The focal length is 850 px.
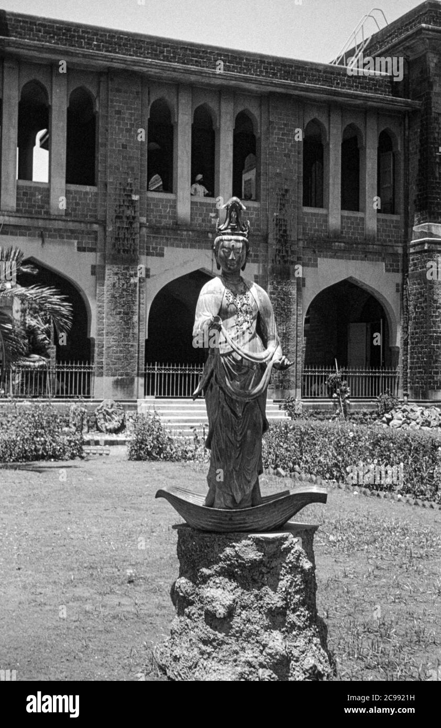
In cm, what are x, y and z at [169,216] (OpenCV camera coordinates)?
(-123, -358, 2055)

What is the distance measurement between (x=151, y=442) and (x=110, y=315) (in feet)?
17.4

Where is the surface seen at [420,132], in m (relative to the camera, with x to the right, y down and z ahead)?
(5.21, -6.03, 22.06)

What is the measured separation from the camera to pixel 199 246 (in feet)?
68.2

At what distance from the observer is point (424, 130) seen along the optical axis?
864 inches

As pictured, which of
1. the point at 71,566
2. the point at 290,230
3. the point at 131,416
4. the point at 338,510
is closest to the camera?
the point at 71,566

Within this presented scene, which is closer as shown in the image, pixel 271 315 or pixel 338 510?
pixel 271 315

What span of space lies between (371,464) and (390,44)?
45.9 feet

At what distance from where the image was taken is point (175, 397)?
20.3m

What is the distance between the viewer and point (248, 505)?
17.0 ft

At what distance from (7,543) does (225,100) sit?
49.5 ft

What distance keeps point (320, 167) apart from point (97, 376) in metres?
9.70

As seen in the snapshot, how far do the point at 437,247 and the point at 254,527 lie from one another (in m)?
18.2

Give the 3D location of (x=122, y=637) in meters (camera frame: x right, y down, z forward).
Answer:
(-0.65, 1.83, 5.64)

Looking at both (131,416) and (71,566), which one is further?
(131,416)

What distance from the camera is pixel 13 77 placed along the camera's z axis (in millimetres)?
19141

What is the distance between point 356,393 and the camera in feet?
72.5

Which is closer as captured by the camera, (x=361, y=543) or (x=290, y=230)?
(x=361, y=543)

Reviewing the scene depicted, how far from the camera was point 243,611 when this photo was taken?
4.79 m

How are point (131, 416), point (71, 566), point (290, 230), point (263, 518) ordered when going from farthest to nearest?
1. point (290, 230)
2. point (131, 416)
3. point (71, 566)
4. point (263, 518)

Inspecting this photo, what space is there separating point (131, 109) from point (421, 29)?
754 centimetres

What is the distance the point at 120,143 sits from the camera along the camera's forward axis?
64.9 feet

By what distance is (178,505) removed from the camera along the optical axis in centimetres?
514
